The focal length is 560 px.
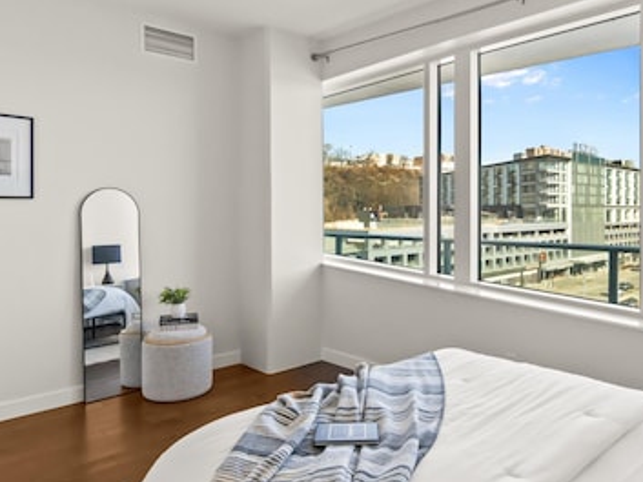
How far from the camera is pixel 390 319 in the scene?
13.1ft

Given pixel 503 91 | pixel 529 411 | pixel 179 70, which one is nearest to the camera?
pixel 529 411

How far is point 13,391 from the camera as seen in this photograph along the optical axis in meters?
3.65

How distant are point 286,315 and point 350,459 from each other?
289cm

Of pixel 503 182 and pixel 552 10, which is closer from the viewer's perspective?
pixel 552 10

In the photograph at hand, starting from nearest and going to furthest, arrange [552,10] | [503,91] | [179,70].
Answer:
[552,10]
[503,91]
[179,70]

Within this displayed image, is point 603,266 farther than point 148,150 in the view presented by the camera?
No

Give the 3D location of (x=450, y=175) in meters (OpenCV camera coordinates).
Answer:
(0.90, -0.45, 3.80)

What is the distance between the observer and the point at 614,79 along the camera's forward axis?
2928mm

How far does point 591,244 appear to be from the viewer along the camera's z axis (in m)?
3.14

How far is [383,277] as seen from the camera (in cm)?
405

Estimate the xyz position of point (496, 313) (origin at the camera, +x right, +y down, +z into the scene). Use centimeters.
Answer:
(105, 43, 329)

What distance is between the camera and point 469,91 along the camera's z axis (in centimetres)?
354

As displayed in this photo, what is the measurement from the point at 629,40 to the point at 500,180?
110cm

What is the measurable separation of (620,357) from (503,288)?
2.97 feet

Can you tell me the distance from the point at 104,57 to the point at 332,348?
8.68ft

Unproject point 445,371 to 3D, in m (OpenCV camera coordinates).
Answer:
(0.50, 0.52, 2.25)

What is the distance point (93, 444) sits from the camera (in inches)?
125

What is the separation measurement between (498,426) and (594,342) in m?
1.38

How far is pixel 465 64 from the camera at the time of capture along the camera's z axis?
3543mm

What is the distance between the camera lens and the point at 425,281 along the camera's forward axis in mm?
3859

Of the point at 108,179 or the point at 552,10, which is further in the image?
the point at 108,179

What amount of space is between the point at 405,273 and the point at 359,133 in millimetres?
1200
